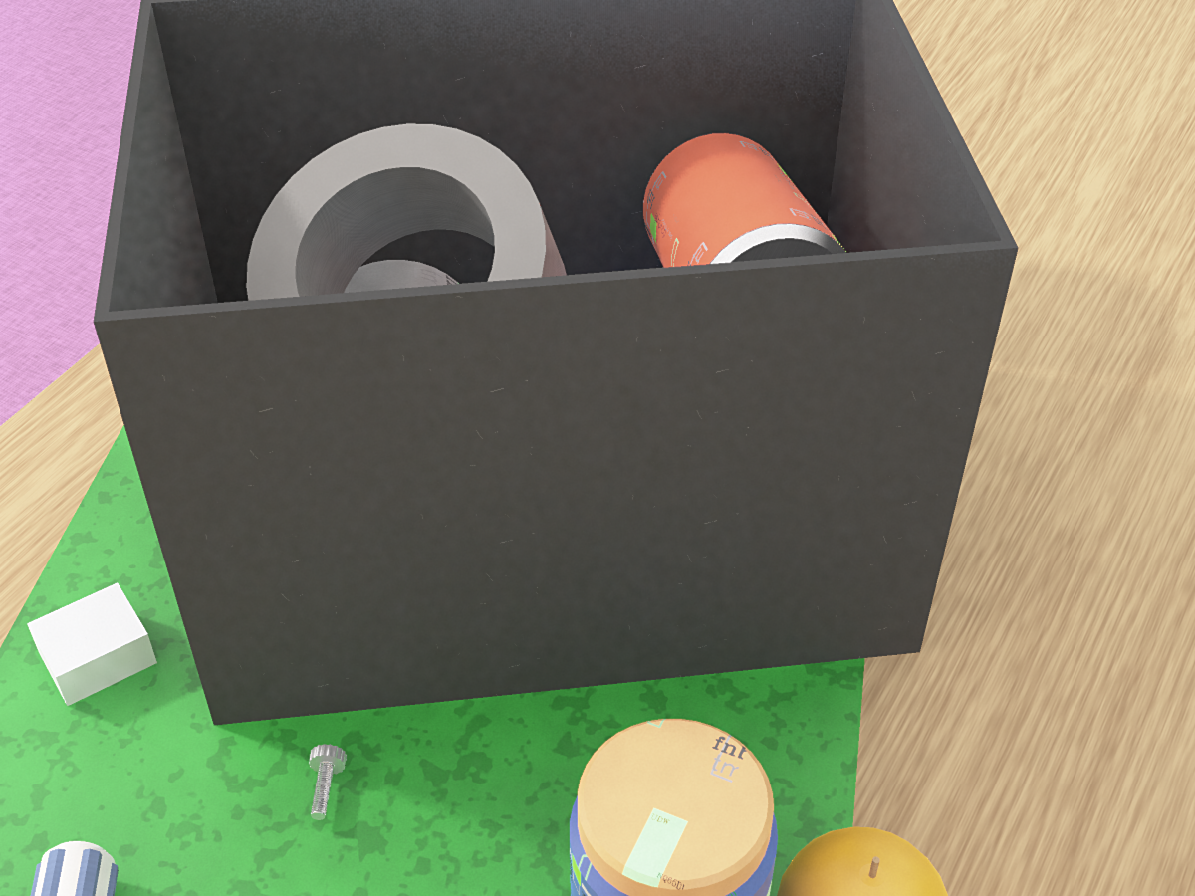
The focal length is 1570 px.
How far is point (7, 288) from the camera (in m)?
1.80
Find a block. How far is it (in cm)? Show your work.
Position in the image: (93, 643)
Endpoints: (46, 665), (138, 620)
Size in pixels = √((138 − 46)² + (665 − 620)²) = 102 px
Real size ≈ 4.0 cm
Depth = focal length × real size / size in pixels = 1570 × 4.0 / 102 = 61.6 cm
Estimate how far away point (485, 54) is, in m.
0.67
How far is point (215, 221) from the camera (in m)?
0.71
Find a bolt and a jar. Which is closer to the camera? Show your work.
Bolt: at (325, 768), depth ≈ 62.4 cm
Jar: at (672, 815), depth ≈ 50.0 cm
Compare the depths: 50.0 < 62.4
Closer: jar
